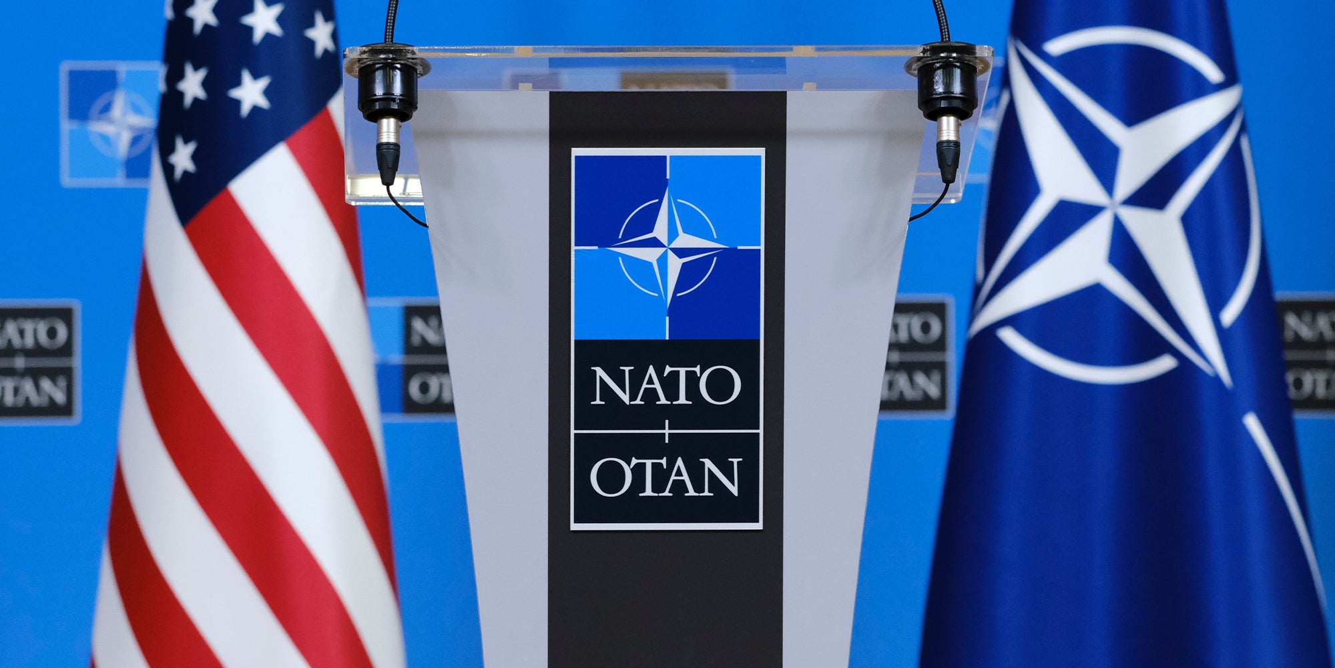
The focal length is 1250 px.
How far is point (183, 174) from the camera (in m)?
1.548
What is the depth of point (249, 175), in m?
1.528
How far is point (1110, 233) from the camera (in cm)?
122.3
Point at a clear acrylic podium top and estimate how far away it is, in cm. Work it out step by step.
Location: (653, 77)
Edges: (343, 104), (989, 72)
Size in pixels = sqrt((989 - 343)**2 + (104 - 72)**2) = 647 px
Real size ~ 61.0 cm
Distance from the camera = focal length * real size / size in pixels = 1250 * 61.0 / 647 = 117.9 cm
